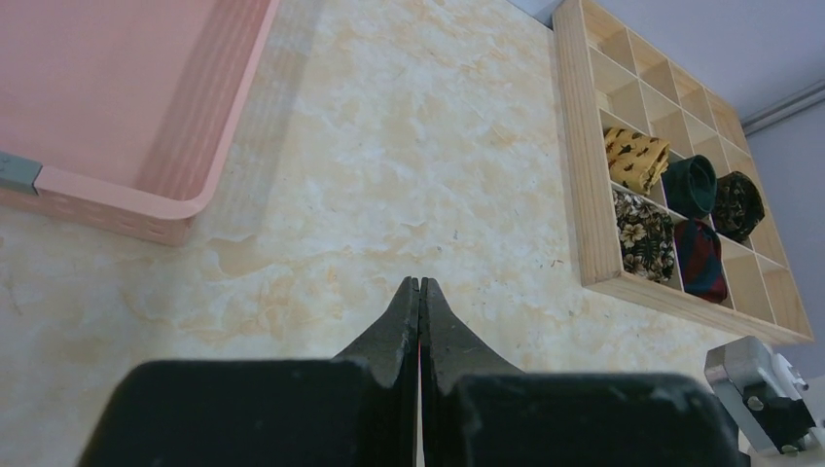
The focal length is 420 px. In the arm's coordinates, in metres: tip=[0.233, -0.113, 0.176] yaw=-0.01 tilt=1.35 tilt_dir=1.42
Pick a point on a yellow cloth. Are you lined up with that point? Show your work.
Yellow cloth: at (637, 151)
Spot straight below the gripper: (291, 354)
Gap right in the picture ≈ 0.358 m
Gap up in the picture ≈ 0.255 m
Picture right, in the arm's axes = (cos(yaw), sin(yaw)) = (cos(-0.01), sin(-0.01)) = (1.000, -0.010)
Picture up, in the arm's axes = (-sin(yaw), cos(yaw)) = (0.010, 1.000)
Move = gap right · picture right + gap up · picture up = 0.358 · (1.000, -0.010) + 0.255 · (0.010, 1.000) = (0.361, 0.251) m
Goal = tip + move = (0.233, -0.113) + (0.361, 0.251) = (0.594, 0.138) m
Distance to move = √(0.361² + 0.251²) = 0.440 m
Lined up (within 0.02 m)? 0.440 ≥ 0.02, so no
